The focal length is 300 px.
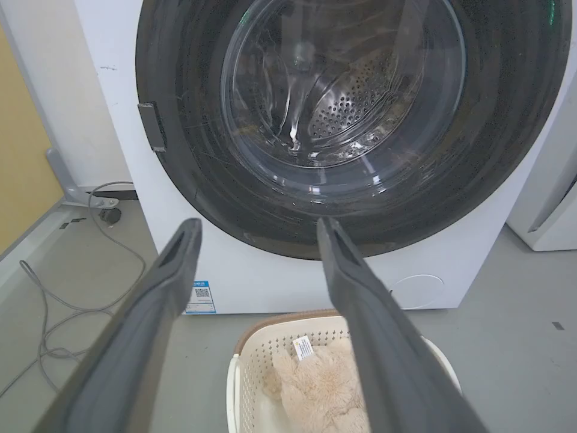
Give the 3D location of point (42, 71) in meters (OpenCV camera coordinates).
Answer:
(-0.722, -0.426, 0.774)

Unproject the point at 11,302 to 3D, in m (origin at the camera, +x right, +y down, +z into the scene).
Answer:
(-0.728, 0.227, 0.698)

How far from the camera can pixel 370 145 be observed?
46.6 centimetres

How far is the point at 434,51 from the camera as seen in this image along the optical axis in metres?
0.375

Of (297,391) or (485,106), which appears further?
(297,391)

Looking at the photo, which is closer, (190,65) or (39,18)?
(190,65)

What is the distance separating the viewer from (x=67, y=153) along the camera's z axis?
93.1cm

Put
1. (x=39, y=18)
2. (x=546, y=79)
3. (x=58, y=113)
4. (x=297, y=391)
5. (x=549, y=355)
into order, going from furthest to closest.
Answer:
(x=58, y=113)
(x=39, y=18)
(x=549, y=355)
(x=297, y=391)
(x=546, y=79)

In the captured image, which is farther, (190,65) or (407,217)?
(407,217)

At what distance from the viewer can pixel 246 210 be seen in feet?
1.439

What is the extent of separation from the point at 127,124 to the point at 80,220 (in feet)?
2.669

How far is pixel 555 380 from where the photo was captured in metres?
0.557

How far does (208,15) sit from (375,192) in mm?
319

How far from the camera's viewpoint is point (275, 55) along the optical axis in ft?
1.242

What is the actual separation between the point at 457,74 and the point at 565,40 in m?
0.106

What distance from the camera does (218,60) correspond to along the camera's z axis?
34.5cm

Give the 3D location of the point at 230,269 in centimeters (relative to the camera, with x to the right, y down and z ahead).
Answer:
(-11.1, 10.0, 54.8)

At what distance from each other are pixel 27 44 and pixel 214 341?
37.58 inches

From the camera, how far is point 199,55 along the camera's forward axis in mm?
327

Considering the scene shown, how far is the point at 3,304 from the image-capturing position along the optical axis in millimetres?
693

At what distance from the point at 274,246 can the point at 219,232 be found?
0.332 feet

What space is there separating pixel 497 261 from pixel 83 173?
4.328 feet

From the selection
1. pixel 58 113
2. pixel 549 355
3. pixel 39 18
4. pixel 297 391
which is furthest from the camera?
pixel 58 113
